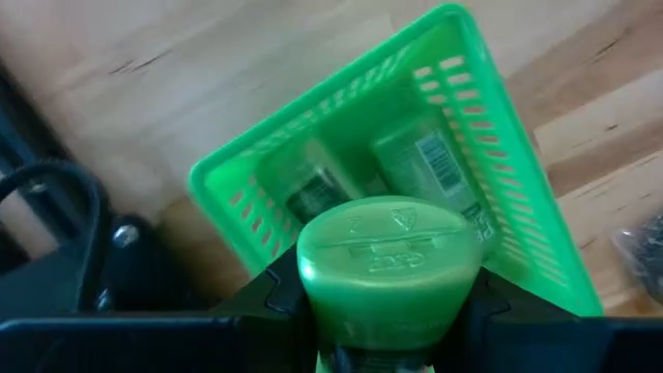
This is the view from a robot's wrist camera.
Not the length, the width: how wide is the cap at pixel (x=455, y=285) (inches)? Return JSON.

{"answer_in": 1.3}

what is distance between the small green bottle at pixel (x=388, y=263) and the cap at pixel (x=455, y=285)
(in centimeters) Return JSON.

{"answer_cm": 1.2}

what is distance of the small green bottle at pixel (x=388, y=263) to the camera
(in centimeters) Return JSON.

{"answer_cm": 6.4}

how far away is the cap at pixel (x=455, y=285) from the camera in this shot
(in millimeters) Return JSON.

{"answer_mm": 60}

